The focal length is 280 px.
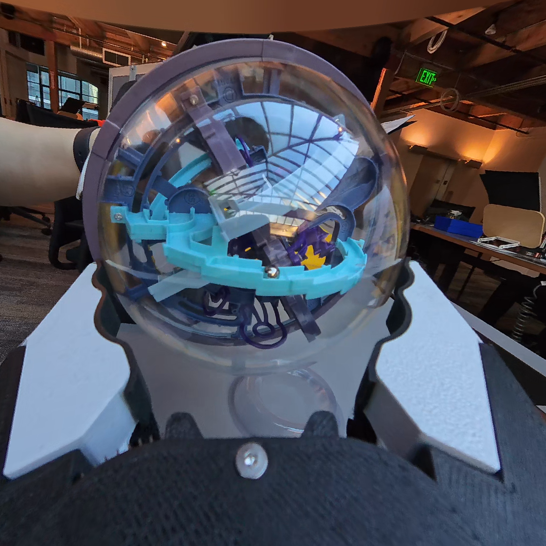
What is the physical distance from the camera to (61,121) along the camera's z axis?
3.660 ft

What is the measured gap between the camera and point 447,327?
8.7 centimetres

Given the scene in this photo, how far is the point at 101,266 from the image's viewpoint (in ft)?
0.36

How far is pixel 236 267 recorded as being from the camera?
0.10 meters

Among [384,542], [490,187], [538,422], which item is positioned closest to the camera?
[384,542]

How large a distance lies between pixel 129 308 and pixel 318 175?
3.73 inches

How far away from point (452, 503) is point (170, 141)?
0.405ft

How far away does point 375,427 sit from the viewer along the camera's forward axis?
75mm

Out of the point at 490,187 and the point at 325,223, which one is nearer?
the point at 325,223

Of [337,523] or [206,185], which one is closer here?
[337,523]

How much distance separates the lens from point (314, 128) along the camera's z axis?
0.346 feet

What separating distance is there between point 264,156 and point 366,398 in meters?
0.09

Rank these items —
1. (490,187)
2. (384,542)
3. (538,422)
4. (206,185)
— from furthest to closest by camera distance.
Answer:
(490,187), (206,185), (538,422), (384,542)

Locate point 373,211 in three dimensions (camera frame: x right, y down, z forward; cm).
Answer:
(4.0, -2.5, 11.4)

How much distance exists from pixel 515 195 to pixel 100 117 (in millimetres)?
5506

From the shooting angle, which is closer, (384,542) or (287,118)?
(384,542)

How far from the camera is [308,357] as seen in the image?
0.12 meters

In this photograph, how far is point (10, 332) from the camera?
3.975 feet

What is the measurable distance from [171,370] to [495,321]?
275.3 cm

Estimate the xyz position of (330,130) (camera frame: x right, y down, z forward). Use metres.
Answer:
(0.022, -0.055, 0.107)

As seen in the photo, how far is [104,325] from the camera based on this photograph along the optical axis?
0.09 m

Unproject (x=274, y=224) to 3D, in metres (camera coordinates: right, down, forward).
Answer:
(0.000, -0.018, 0.102)

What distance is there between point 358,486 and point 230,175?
0.09 meters
